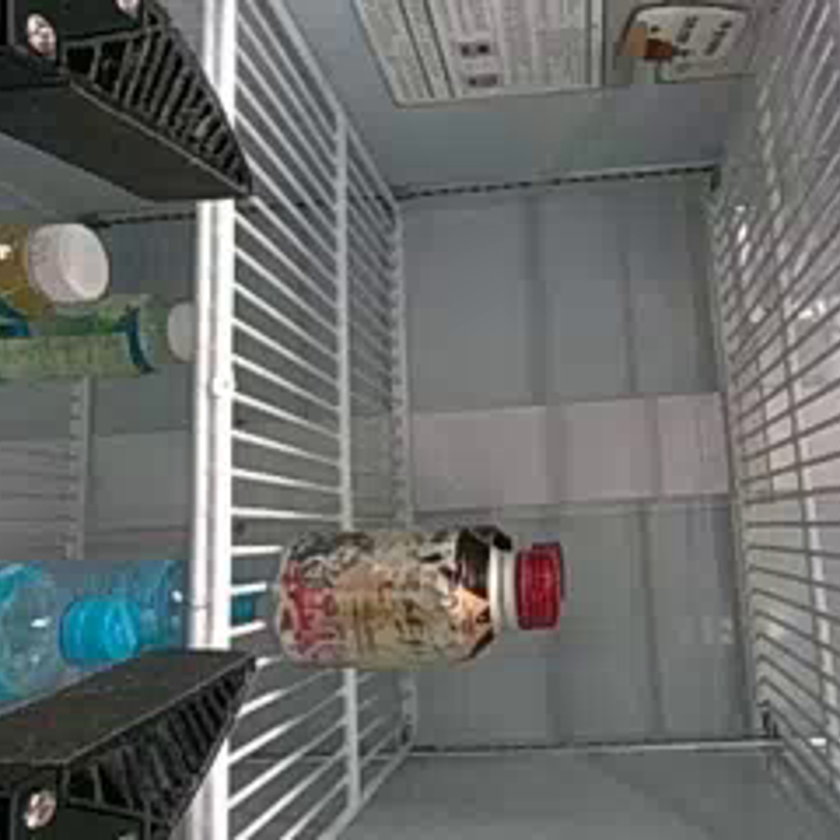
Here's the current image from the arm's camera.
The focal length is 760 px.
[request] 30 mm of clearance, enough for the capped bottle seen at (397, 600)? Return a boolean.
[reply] false
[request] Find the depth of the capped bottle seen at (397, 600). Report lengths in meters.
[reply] 0.343
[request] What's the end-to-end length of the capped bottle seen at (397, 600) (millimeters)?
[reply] 131
